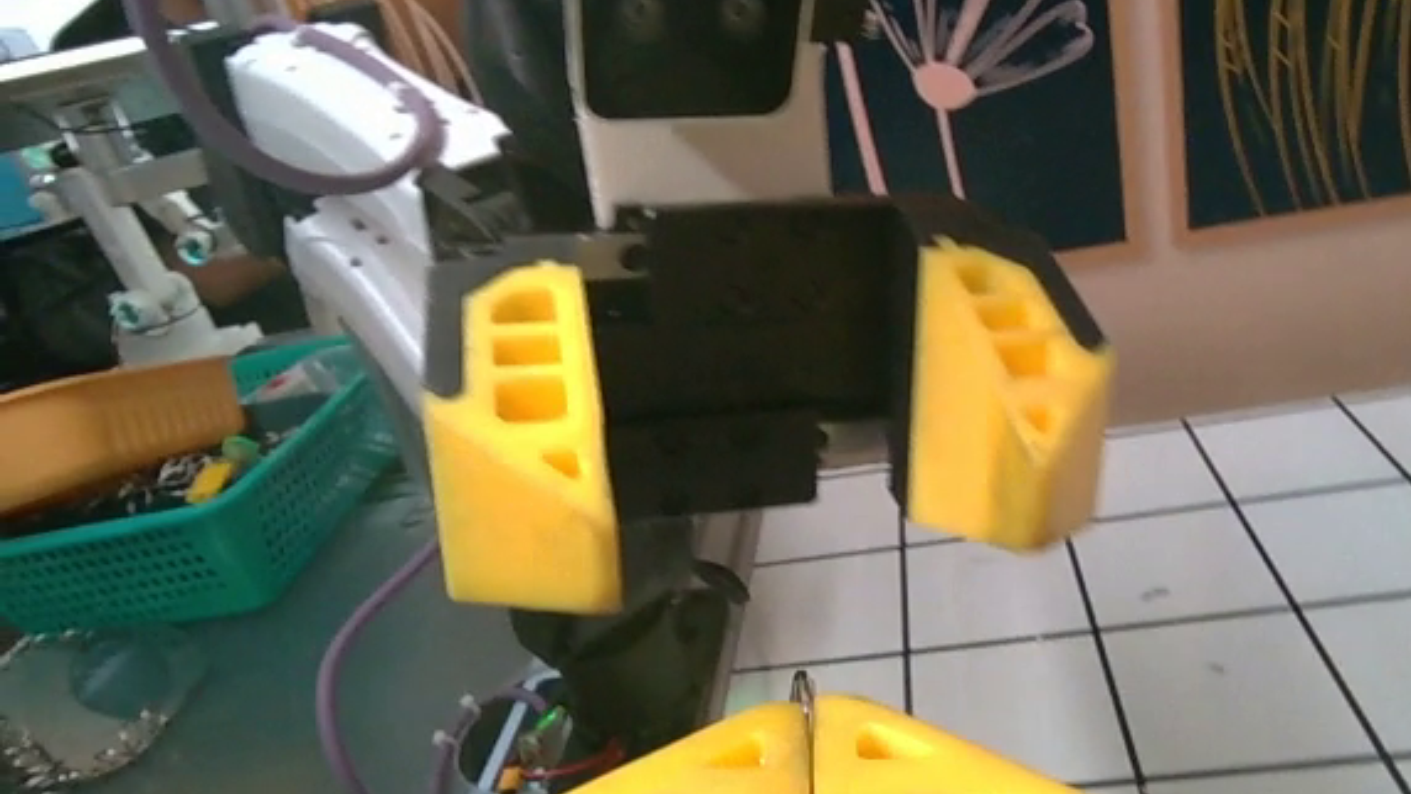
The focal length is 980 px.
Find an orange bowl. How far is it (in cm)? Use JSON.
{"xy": [112, 422], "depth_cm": 68.1}
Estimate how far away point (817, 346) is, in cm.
21.0
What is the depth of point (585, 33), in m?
0.172
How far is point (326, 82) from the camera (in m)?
0.408
